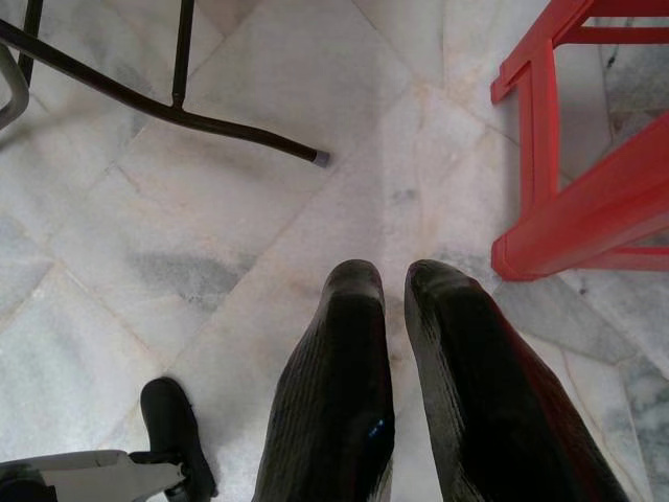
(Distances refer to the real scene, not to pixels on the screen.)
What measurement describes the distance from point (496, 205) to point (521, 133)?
0.407 ft

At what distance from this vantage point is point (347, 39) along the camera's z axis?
0.750m

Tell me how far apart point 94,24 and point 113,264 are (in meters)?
0.474

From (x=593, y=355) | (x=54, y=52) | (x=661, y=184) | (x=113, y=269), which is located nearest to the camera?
(x=661, y=184)

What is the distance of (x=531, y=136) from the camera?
562 millimetres

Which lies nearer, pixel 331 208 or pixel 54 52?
pixel 54 52

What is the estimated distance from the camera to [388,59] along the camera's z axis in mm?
736

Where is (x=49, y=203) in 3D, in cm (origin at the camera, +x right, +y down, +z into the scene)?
(-50.2, -7.8, 73.9)

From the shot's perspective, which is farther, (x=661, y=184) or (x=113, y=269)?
(x=113, y=269)

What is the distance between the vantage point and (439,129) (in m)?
0.703

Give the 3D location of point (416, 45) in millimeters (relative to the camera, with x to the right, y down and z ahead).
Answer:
(143, -354, 736)

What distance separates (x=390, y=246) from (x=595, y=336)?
0.336m

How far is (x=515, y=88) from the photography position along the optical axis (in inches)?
27.47

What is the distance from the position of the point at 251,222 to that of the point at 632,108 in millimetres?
646

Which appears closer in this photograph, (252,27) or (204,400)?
(204,400)

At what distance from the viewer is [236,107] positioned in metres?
0.740

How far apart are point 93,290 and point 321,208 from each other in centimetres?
40.3

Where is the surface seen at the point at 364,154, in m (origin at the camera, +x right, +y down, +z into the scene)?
(0.049, -0.156, 0.706)

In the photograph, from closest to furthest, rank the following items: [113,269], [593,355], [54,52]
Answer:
[54,52] → [593,355] → [113,269]

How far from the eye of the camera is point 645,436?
2.006ft

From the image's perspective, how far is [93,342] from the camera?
683 mm

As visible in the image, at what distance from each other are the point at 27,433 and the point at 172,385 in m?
0.253

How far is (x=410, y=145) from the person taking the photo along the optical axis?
27.64 inches
